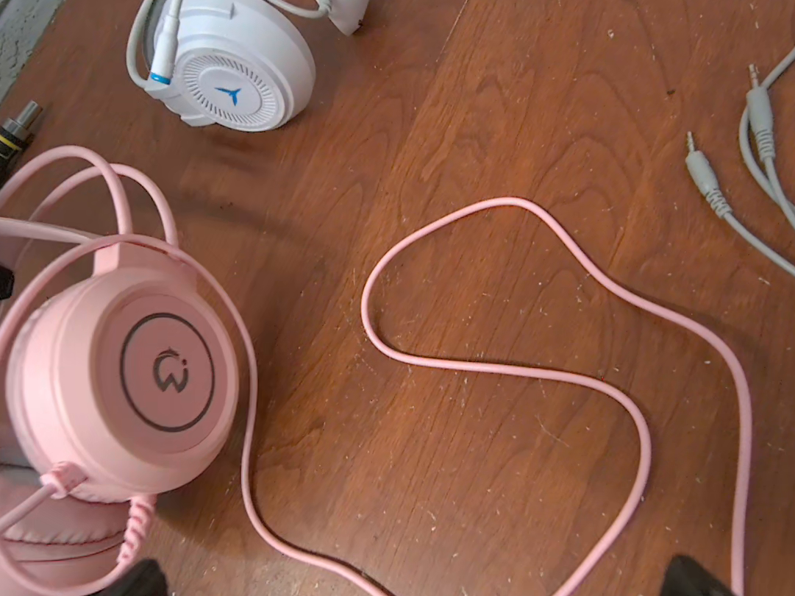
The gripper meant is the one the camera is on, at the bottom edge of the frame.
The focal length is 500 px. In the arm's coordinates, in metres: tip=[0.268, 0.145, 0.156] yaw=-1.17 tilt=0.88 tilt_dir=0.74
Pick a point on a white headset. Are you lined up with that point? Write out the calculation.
White headset: at (231, 64)
Going straight down, the gripper lands at: (530, 528)
Offset right in the picture ≈ -0.147 m
Offset up in the picture ≈ 0.246 m
Picture right, in the arm's axes = (cos(yaw), sin(yaw)) = (cos(-1.17), sin(-1.17)) = (0.390, -0.921)
Picture up, in the arm's axes = (-sin(yaw), cos(yaw)) = (0.921, 0.390)
Move = offset right × picture right + offset up × picture up = -0.147 × (0.390, -0.921) + 0.246 × (0.921, 0.390) = (0.169, 0.231) m
New position = tip + move = (0.268, 0.145) + (0.169, 0.231) = (0.437, 0.376) m
Length of the move = √(0.169² + 0.231²) = 0.286 m
Lined up (within 0.02 m)? 0.286 ≥ 0.02, so no
